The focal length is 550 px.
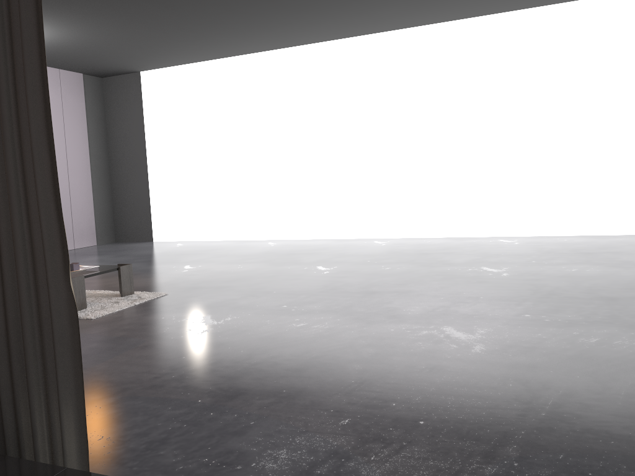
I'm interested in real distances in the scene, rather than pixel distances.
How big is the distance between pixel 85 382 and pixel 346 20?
5828 millimetres

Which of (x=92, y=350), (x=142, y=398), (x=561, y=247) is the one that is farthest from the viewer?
(x=561, y=247)

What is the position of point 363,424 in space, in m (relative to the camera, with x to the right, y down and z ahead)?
(0.17, 0.81, 2.07)

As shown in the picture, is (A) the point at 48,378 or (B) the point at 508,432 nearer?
(A) the point at 48,378

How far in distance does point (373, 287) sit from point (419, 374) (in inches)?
80.3

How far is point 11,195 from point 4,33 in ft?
1.41

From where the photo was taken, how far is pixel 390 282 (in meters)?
4.78

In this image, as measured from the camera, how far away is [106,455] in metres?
1.95

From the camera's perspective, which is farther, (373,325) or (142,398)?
(373,325)

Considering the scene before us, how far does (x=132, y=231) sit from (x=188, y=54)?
3.41 meters

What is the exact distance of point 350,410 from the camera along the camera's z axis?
220 centimetres

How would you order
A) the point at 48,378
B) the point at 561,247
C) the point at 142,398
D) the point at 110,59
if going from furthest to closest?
the point at 110,59 > the point at 561,247 > the point at 142,398 > the point at 48,378

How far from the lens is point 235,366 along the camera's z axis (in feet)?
9.23

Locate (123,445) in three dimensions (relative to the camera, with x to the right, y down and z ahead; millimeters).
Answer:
(-709, 861, 2010)

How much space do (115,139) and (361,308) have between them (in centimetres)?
755

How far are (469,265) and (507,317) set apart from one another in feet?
6.53

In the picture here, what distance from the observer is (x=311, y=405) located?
2.27m

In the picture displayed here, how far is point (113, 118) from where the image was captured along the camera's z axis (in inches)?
391

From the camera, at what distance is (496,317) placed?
11.3ft

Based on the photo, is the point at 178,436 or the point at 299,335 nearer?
the point at 178,436

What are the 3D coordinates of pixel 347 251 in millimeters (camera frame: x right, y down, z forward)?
(381, 513, 6967)

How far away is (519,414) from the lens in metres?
2.07

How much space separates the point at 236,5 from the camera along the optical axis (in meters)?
6.39
